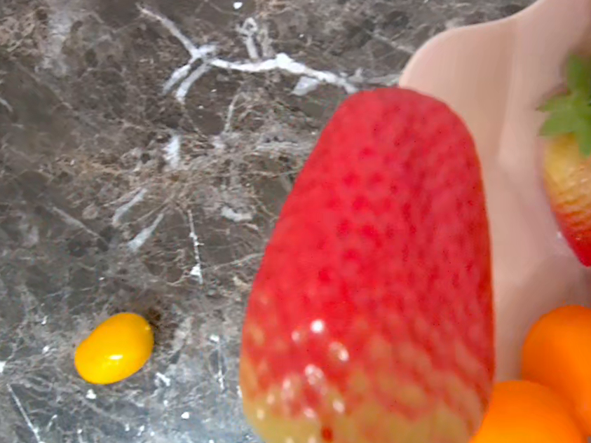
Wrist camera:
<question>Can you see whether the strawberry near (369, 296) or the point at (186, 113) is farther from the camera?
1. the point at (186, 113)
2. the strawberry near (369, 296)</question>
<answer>1</answer>
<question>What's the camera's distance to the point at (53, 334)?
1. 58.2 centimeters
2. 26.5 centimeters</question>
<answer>2</answer>
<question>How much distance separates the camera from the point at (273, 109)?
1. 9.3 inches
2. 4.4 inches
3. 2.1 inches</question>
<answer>1</answer>
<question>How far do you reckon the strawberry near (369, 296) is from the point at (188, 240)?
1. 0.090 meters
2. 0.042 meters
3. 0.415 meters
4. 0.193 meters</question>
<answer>4</answer>
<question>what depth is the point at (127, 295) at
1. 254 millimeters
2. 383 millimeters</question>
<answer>1</answer>
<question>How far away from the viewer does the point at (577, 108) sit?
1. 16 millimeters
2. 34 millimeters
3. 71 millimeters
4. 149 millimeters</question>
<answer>4</answer>
